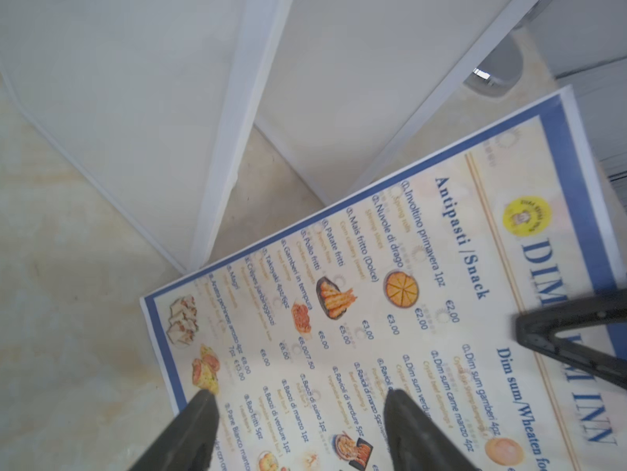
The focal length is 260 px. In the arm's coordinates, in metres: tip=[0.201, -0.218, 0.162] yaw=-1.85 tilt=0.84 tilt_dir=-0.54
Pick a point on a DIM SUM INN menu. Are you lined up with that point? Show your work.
DIM SUM INN menu: at (374, 300)
Going straight down, the gripper lands at: (254, 373)
Error right in the image ~ 0.062 m
Error up in the image ~ 0.042 m
Image right, in the arm's axes = (cos(yaw), sin(yaw)) = (cos(-1.85), sin(-1.85)) = (-0.276, -0.961)
Image up, in the arm's axes = (-sin(yaw), cos(yaw)) = (0.961, -0.276)
Move = error right * image right + error up * image up = 0.062 * (-0.276, -0.961) + 0.042 * (0.961, -0.276) = (0.023, -0.071) m
Goal = tip + move = (0.201, -0.218) + (0.023, -0.071) = (0.224, -0.289) m
Length of the move = sqrt(0.023**2 + (-0.071)**2) = 0.075 m
Lined up (within 0.02 m)? 0.075 >= 0.02, so no
